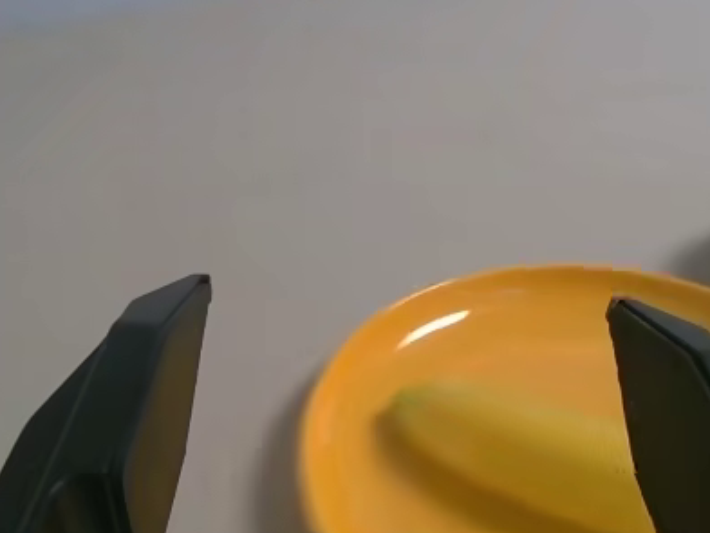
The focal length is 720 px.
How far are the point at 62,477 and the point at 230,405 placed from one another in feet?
0.654

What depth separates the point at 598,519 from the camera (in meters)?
0.211

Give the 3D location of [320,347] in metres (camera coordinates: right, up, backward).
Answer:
(-0.014, -0.034, -0.297)

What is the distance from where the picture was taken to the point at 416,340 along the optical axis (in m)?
0.285

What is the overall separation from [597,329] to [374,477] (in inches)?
4.38

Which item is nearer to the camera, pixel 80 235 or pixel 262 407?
pixel 262 407

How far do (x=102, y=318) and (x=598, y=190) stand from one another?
263mm

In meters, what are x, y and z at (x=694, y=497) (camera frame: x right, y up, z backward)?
(0.045, -0.031, -0.094)

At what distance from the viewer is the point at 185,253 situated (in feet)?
1.182

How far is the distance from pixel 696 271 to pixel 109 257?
28.1 centimetres

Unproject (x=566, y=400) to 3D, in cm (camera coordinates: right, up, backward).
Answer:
(7.6, -4.8, -25.5)

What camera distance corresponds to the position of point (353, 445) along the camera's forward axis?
0.243m

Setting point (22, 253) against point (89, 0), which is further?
point (89, 0)

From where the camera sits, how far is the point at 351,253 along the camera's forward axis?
0.352 m

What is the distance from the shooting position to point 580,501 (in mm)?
213

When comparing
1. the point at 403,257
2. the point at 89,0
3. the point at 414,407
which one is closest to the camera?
the point at 414,407

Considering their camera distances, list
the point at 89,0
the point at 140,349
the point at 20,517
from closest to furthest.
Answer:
the point at 20,517 → the point at 140,349 → the point at 89,0

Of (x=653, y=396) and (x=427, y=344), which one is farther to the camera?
(x=427, y=344)

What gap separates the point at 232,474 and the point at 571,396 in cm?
12.4

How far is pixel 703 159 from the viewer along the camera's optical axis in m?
0.405

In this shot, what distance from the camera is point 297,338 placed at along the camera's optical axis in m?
0.304

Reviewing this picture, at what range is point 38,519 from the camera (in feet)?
0.237

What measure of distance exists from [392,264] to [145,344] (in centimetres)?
25.0
